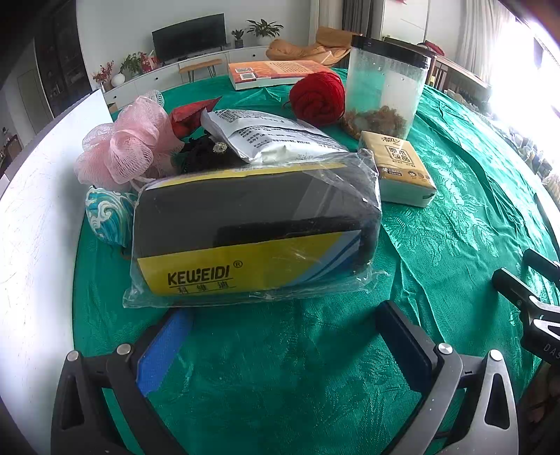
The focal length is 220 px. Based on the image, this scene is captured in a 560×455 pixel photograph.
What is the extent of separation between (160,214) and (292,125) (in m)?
0.128

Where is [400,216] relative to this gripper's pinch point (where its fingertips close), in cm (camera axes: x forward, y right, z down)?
(1.8, 9.1, -5.4)

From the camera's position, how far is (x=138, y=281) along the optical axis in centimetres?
8.3

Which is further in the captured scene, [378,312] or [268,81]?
[268,81]

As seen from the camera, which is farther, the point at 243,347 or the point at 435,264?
the point at 435,264

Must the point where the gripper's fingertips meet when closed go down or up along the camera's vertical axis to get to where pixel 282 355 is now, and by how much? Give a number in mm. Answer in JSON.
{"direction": "down", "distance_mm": 23}

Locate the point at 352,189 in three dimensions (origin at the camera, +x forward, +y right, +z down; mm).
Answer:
(83, 28, -21)

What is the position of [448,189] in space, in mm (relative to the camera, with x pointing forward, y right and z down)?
(170, 171, -54)

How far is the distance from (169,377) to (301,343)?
0.075 m

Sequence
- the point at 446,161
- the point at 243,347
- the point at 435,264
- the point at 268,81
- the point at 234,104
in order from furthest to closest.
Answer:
the point at 268,81 > the point at 234,104 > the point at 446,161 > the point at 435,264 > the point at 243,347

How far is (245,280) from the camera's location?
3.43 inches

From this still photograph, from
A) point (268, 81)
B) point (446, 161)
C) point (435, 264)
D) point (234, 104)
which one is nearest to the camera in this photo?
point (435, 264)

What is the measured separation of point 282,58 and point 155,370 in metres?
2.118

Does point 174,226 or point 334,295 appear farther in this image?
point 334,295

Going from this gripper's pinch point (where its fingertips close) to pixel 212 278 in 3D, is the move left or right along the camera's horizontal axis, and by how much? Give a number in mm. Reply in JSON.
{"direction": "left", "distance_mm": 28}

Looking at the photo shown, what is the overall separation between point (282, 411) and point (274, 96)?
14.46 inches

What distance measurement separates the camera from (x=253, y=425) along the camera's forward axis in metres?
0.077

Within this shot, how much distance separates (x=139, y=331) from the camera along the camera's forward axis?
100 mm

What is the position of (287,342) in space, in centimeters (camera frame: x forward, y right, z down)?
(10.2, 0.2, 5.2)

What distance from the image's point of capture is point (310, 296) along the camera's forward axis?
100 millimetres

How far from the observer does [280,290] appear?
0.093m

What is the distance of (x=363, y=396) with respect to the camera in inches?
3.32

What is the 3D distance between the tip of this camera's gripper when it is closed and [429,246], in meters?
0.113

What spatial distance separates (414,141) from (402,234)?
0.170 meters

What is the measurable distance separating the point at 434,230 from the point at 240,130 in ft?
0.525

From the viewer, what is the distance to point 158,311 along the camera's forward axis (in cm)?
10.8

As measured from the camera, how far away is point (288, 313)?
0.365 feet
